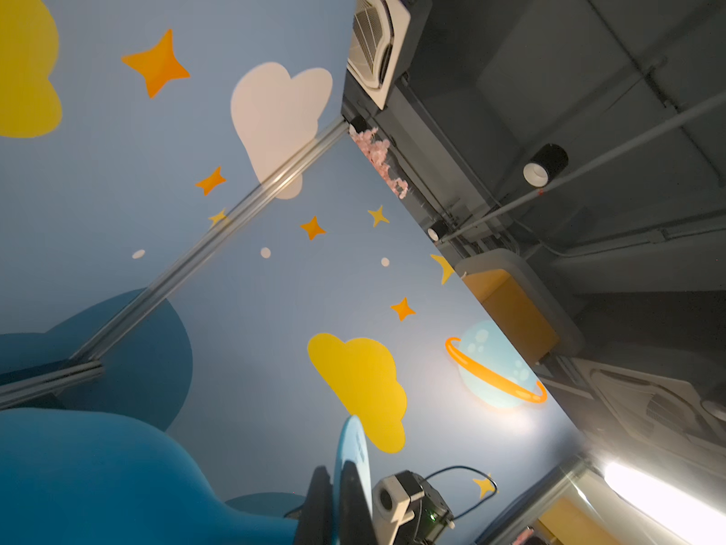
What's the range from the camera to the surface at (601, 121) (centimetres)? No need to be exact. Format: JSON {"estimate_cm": 245}
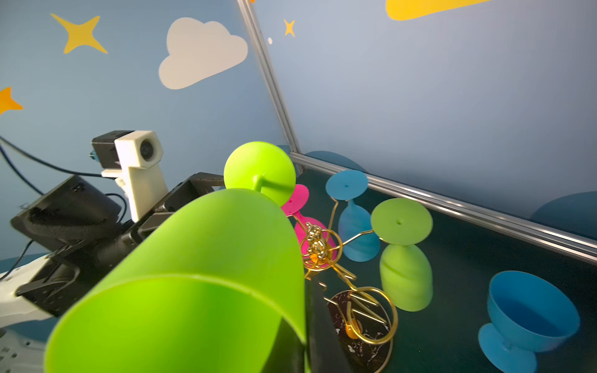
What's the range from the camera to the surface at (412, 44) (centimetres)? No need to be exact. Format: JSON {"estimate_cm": 45}
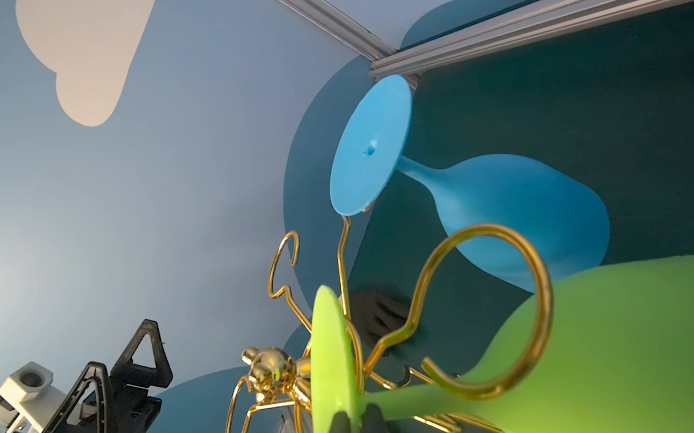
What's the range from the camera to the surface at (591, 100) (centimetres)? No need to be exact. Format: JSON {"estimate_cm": 43}
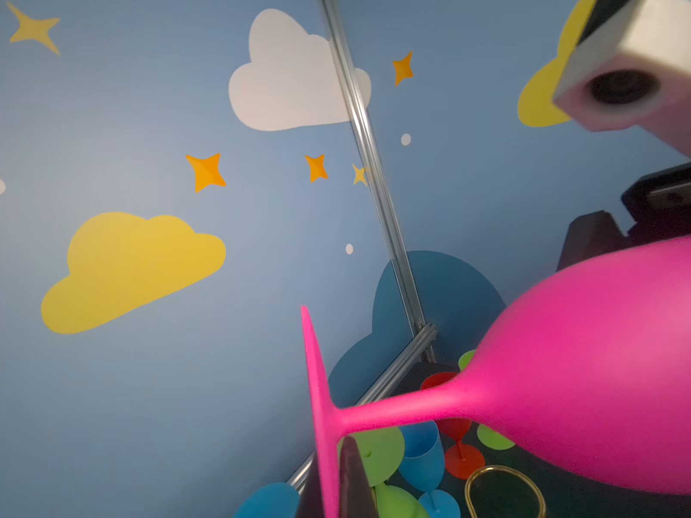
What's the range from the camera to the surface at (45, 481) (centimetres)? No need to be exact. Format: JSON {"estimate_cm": 31}
